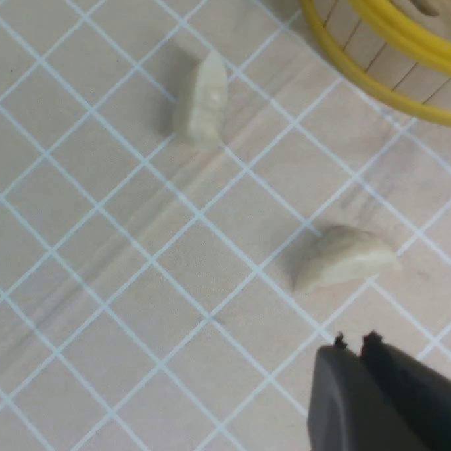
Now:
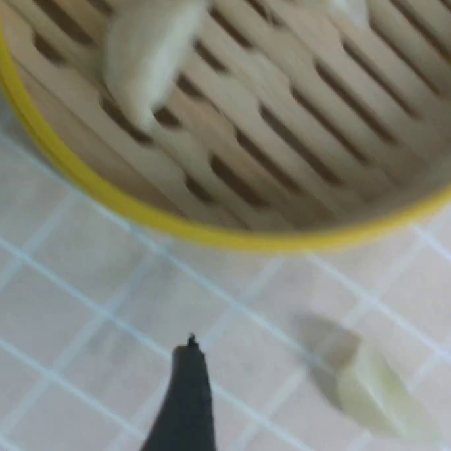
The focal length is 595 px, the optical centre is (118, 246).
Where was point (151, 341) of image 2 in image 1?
[391, 206]
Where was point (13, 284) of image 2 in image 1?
[285, 144]
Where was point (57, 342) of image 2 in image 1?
[312, 193]
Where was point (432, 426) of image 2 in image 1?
out of view
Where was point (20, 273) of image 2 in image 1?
[291, 136]
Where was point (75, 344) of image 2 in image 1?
[327, 197]
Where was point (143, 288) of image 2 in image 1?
[389, 161]
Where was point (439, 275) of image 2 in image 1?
out of view
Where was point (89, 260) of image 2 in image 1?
[347, 133]
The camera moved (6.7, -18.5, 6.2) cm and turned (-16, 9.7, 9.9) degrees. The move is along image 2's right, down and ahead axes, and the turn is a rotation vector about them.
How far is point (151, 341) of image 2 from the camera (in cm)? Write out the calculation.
Match in image 1: (391, 206)
Lens distortion: small
With the camera's turn undone = (391, 206) rotated by (16, -9.7, -9.9) degrees = (266, 0)
Parallax in y = 0 - 341 = -341 px
Pixels from centre = 0 - 246 = -246 px
Depth = (focal length * move down - pixels from centre * move ahead) / parallax = (595 * (-18.5) - (-246) * 6.2) / (-341) = (-11007.5 - (-1525.2)) / (-341) = -9482.3 / (-341) = 27.8 cm
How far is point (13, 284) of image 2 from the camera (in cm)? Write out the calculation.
Match in image 1: (285, 144)
Lens distortion: small
With the camera's turn undone = (285, 144) rotated by (16, -9.7, -9.9) degrees = (155, -55)
Parallax in y = -55 - 284 = -339 px
Pixels from centre = -55 - 246 = -301 px
Depth = (focal length * move down - pixels from centre * move ahead) / parallax = (595 * (-18.5) - (-301) * 6.2) / (-339) = (-11007.5 - (-1866.2)) / (-339) = -9141.3 / (-339) = 27.0 cm
